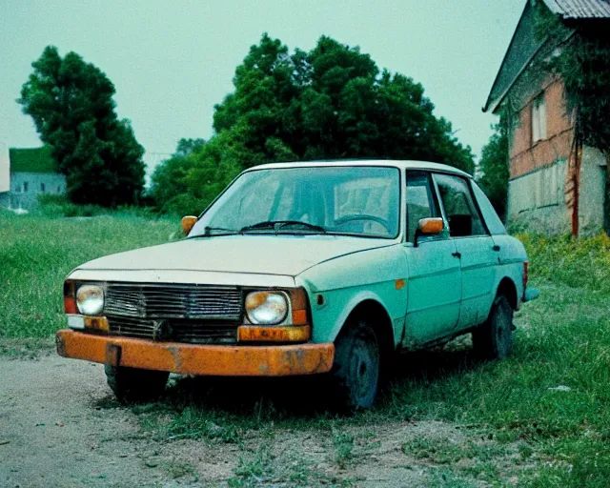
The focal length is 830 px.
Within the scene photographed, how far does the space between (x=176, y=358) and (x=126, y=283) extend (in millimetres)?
615

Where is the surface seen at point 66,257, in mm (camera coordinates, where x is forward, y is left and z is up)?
(16938, 4891, -283)

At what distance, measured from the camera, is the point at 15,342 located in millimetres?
8562

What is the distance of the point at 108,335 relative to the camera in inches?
200

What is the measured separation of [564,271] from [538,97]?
7.41m

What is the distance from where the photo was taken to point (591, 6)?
57.3 ft

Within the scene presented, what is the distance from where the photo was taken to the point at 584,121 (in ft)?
56.2

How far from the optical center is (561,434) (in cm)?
476

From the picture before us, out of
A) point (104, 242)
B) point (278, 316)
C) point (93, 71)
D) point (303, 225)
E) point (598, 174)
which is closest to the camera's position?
point (278, 316)

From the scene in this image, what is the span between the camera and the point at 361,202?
586cm

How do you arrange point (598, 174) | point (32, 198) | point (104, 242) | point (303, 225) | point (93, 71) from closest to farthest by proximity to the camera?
point (303, 225), point (598, 174), point (104, 242), point (93, 71), point (32, 198)

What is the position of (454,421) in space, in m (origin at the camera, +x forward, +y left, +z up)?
(5.11, -0.92, -1.10)

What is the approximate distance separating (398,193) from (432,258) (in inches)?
21.1

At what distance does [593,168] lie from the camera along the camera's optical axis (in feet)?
56.6

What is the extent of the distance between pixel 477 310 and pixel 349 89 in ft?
114

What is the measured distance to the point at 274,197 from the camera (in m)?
6.11

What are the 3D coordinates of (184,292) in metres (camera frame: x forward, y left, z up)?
(4.79, 0.70, -0.28)

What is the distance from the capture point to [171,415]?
17.2 feet

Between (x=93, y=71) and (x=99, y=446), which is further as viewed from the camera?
(x=93, y=71)

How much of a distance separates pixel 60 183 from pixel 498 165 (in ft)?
130

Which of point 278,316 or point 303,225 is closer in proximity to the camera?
point 278,316

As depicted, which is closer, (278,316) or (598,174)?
(278,316)

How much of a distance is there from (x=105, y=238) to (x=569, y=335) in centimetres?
1947
